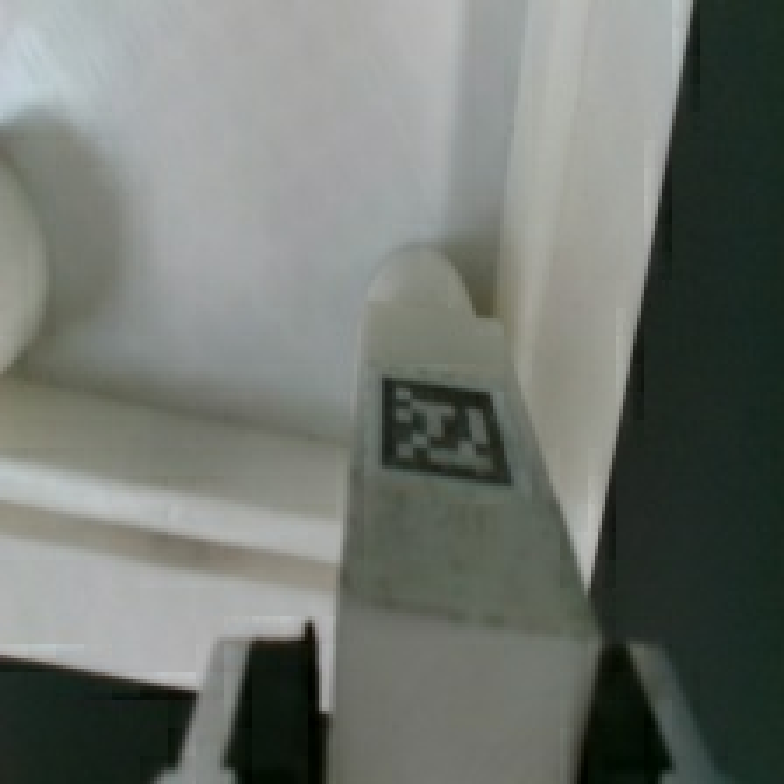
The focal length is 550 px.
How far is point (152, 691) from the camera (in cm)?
17.2
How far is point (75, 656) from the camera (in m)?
0.14
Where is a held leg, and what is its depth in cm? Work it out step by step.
Position in the image: (449, 526)
Edges: (349, 514), (566, 526)
Apparent span = sqrt((566 - 349)^2 + (526 - 514)^2) = 217 px
Real span ≈ 2.8 cm
Depth = focal length * real span / apparent span = 550 * 2.8 / 217 = 7.1 cm
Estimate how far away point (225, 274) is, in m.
0.14
